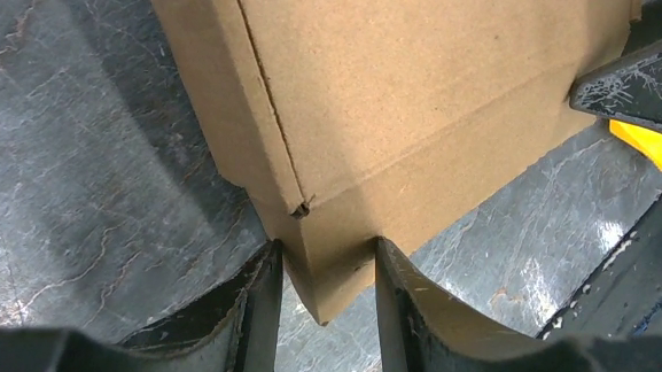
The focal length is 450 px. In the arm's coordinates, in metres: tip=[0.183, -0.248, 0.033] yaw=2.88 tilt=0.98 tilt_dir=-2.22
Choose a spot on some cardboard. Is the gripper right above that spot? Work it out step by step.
Cardboard: at (379, 69)
Where the gripper would land: (326, 252)
Error right in the picture ≈ -0.001 m
Error up in the picture ≈ 0.054 m
Picture right, in the arm's axes = (cos(yaw), sin(yaw)) = (cos(2.88), sin(2.88)) = (-0.966, 0.259)
Picture up, in the arm's axes = (-sin(yaw), cos(yaw)) = (-0.259, -0.966)
Move = error right · picture right + error up · picture up = -0.001 · (-0.966, 0.259) + 0.054 · (-0.259, -0.966) = (-0.013, -0.052) m
Goal = tip + move = (0.183, -0.248) + (-0.013, -0.052) = (0.170, -0.300) m
Length of the move = √((-0.013)² + (-0.052)²) = 0.054 m
Lined up (within 0.02 m)? 0.054 ≥ 0.02, so no
